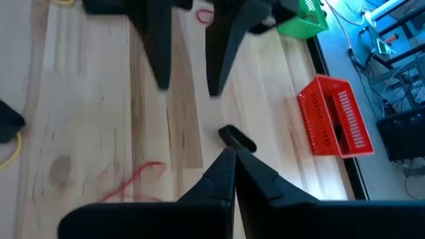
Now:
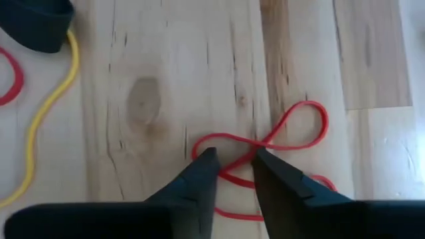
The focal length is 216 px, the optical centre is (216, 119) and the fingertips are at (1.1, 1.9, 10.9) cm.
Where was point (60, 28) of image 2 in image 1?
[12, 131]
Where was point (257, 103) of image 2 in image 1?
[125, 166]
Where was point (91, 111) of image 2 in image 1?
[25, 174]
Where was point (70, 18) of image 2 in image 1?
[21, 128]
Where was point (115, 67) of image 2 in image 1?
[44, 150]
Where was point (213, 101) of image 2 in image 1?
[101, 167]
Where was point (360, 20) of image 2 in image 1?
[180, 128]
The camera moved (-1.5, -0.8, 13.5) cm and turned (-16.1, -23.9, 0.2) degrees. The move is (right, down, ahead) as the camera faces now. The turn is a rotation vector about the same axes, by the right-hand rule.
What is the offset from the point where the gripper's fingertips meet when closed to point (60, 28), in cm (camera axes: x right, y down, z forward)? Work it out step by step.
In image 1: (12, 131)
Lens distortion: small
Corrected for the turn = (12, 131) rotated by (16.1, 23.9, -0.2) degrees = (137, 73)
Disparity in x = 137 − 60 = 77 px
Pixels from centre = 137 − 216 = -79 px
Depth = (focal length × move right − pixels from centre × move ahead) ÷ disparity = (216 × (-1.5) − (-79) × 13.5) ÷ 77 = (-324 − (-1066.5)) ÷ 77 = 742.5 ÷ 77 = 9.6 cm
Right of the camera = (x − centre x) × depth ÷ focal length = (60 − 216) × 9.6 ÷ 216 = -6.9 cm
Down from the camera = (y − centre y) × depth ÷ focal length = (28 − 119) × 9.6 ÷ 216 = -4.0 cm
Offset = (right, down, depth) − fingertips = (-6.9, -4.0, 9.6) − (1.1, 1.9, 10.9) = (-8.0, -5.9, -1.3) cm
Between the fingers? no
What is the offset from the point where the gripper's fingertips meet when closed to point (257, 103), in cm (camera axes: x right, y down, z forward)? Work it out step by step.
In image 1: (125, 166)
Lens distortion: small
Corrected for the turn = (125, 166) rotated by (16.1, 23.9, -0.2) degrees = (221, 103)
Disparity in x = 221 − 257 = -36 px
Pixels from centre = 221 − 216 = 5 px
Depth = (focal length × move right − pixels from centre × move ahead) ÷ disparity = (216 × (-1.5) − 5 × 13.5) ÷ (-36) = (-324 − 67.5) ÷ (-36) = -391.5 ÷ (-36) = 10.9 cm
Right of the camera = (x − centre x) × depth ÷ focal length = (257 − 216) × 10.9 ÷ 216 = 2.1 cm
Down from the camera = (y − centre y) × depth ÷ focal length = (103 − 119) × 10.9 ÷ 216 = -0.8 cm
Offset = (right, down, depth) − fingertips = (2.1, -0.8, 10.9) − (1.1, 1.9, 10.9) = (1.0, -2.7, 0.0) cm
Between the fingers? no
